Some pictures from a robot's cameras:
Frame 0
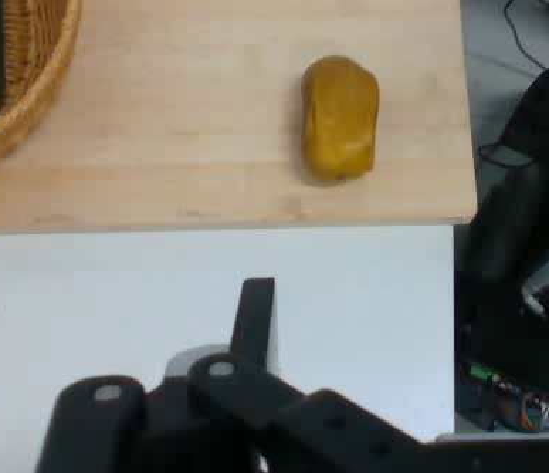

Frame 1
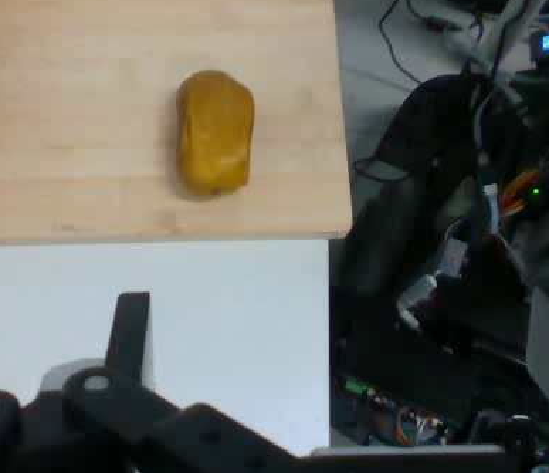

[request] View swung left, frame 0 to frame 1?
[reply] No.
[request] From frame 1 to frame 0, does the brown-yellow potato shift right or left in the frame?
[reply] Right.
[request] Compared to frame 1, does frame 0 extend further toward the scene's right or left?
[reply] Left.
